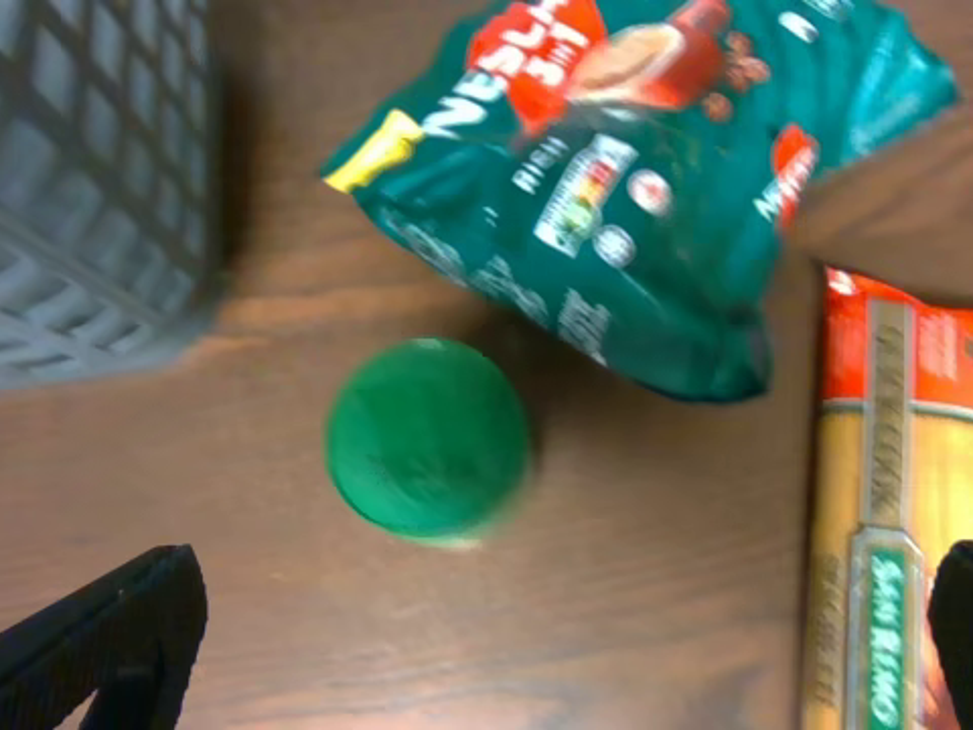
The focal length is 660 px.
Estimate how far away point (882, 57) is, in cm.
27.4
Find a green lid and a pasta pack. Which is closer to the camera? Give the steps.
Green lid: at (428, 439), depth ≈ 21.3 cm
Pasta pack: at (925, 485), depth ≈ 25.9 cm
Comparison: 21.3 < 25.9
Closer: green lid
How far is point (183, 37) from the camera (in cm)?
28.7
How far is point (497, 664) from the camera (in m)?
0.268
